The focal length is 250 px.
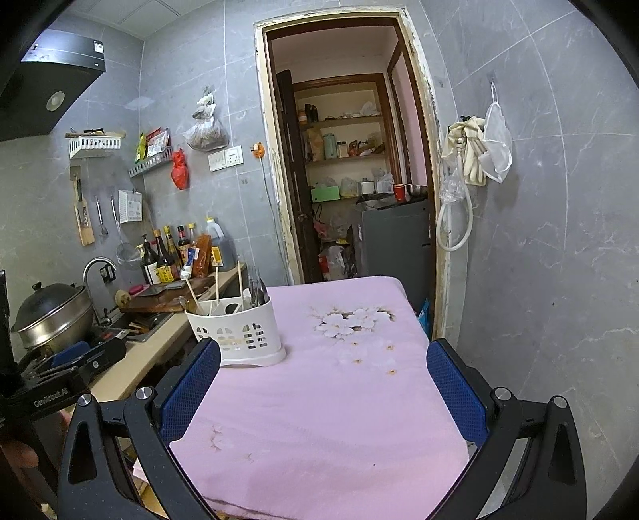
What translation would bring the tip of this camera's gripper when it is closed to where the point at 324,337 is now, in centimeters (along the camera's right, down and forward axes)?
(0.6, 11.1, 39.2)

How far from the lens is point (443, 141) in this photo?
34.47 inches

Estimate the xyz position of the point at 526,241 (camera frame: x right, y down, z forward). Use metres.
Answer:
(0.634, -0.088, 0.559)

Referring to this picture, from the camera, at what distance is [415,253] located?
4.738 ft

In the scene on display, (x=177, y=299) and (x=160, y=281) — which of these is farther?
(x=160, y=281)

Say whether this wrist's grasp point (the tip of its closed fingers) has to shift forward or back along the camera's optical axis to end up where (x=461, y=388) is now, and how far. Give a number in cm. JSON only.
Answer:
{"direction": "back", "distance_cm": 5.6}

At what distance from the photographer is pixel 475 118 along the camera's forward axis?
0.61 m

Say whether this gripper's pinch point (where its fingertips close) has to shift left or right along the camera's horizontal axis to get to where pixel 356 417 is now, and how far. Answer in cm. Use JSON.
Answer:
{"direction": "right", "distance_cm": 4.9}

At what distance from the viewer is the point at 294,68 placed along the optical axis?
5.770 ft

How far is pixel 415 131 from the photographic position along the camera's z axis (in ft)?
4.94

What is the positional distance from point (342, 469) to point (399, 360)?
0.23 meters

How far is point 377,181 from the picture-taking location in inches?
82.03

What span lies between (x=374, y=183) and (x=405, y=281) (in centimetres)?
106.6

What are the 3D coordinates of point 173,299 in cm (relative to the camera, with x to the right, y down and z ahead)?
(-51.6, 10.5, 74.5)

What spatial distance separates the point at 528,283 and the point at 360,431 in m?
0.68

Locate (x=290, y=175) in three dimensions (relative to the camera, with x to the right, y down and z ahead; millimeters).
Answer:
(-148, -451, 1119)

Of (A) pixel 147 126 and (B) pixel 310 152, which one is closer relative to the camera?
(A) pixel 147 126

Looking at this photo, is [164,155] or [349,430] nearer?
[349,430]

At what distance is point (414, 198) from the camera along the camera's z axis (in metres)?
1.45

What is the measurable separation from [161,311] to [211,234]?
1.444 feet

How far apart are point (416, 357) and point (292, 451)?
0.27 meters

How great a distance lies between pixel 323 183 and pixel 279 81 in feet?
3.50

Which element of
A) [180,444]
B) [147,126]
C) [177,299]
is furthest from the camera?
[147,126]

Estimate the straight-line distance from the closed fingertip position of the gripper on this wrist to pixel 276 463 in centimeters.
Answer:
24.2

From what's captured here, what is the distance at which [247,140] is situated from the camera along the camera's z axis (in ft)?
3.10

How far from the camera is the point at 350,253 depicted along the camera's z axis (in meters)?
2.11

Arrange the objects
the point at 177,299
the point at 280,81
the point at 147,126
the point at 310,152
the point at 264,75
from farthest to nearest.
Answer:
the point at 310,152 > the point at 280,81 > the point at 147,126 > the point at 264,75 > the point at 177,299
